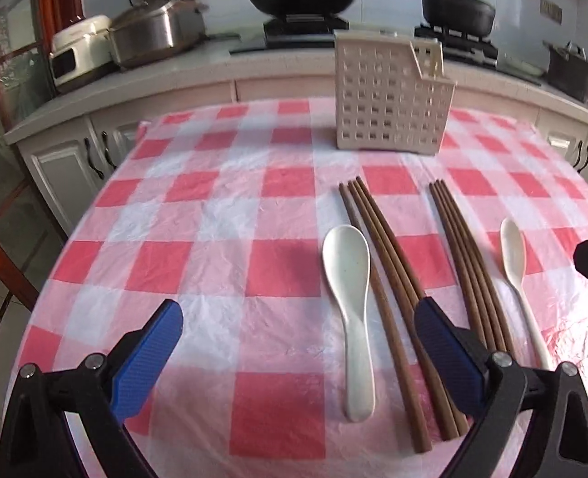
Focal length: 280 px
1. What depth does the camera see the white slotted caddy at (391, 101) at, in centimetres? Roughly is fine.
28 centimetres
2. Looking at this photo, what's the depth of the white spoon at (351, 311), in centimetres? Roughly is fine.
18 centimetres
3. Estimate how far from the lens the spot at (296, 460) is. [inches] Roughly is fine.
5 inches
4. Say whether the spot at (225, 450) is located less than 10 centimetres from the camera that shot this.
no
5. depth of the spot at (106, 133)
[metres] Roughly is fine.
0.53 metres
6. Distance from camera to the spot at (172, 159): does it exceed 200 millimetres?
yes
